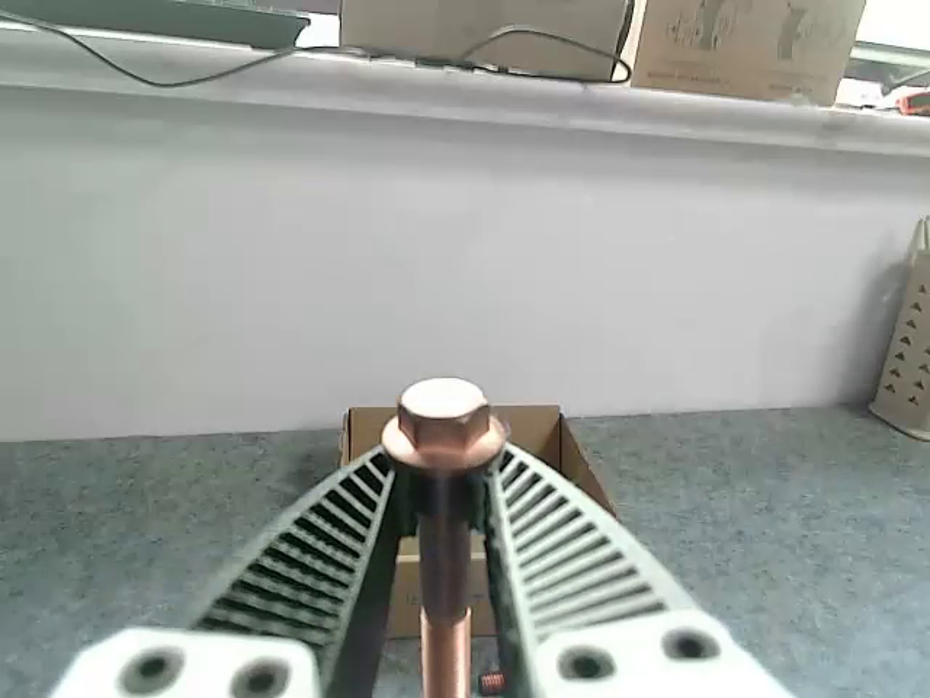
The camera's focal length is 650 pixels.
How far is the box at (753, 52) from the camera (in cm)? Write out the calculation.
Actual span ≈ 16.3 cm
Edge pixels: (637, 52), (849, 52)
Apparent span = 849 − 637 = 212 px
Distance = focal length × actual span / apparent span = 650 × 16.3 / 212 = 50.0 cm
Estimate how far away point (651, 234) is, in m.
0.526
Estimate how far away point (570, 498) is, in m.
0.107
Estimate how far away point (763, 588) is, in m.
0.397
